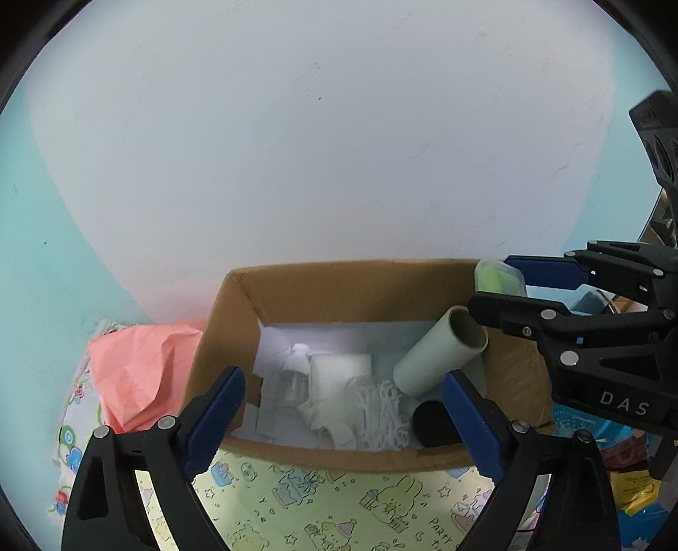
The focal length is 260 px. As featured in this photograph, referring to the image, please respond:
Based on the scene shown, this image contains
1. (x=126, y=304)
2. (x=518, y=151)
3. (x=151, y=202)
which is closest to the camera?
(x=518, y=151)

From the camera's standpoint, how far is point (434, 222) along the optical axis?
244mm

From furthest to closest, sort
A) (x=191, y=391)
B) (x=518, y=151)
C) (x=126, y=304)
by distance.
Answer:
(x=126, y=304)
(x=518, y=151)
(x=191, y=391)

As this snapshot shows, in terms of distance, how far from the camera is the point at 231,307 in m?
0.180

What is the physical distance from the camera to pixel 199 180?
8.59 inches

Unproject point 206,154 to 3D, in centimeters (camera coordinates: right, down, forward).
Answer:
(-12.8, -13.1, 20.0)

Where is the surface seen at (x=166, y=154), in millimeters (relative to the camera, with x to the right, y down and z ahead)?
(-172, -136, 188)

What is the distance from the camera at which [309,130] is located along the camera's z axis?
0.632 ft

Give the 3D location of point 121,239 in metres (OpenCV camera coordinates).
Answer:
(-0.300, -0.072, 0.258)

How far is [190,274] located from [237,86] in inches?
9.78

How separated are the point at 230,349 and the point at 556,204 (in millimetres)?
332

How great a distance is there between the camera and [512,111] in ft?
0.463

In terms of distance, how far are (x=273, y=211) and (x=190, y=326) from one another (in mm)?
177

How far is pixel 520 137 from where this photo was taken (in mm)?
156

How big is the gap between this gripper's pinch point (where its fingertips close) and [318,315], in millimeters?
91

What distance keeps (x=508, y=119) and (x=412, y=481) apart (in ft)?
1.140

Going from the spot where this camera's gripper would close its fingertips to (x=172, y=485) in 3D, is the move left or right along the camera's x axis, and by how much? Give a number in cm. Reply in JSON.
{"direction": "left", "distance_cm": 4.1}

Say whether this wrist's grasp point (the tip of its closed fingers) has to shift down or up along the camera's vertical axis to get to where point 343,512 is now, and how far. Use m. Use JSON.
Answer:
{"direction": "down", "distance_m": 0.186}

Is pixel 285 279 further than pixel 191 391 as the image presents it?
Yes

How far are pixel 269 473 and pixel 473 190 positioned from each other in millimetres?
351

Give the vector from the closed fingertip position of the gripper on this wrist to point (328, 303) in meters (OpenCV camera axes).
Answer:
(-0.010, -0.025, 0.080)

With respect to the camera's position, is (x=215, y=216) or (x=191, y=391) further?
(x=215, y=216)

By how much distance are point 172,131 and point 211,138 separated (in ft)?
0.142

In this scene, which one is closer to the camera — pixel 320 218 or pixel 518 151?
pixel 518 151

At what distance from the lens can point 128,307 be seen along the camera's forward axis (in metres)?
0.370

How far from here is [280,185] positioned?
0.761 feet

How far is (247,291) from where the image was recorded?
0.644ft
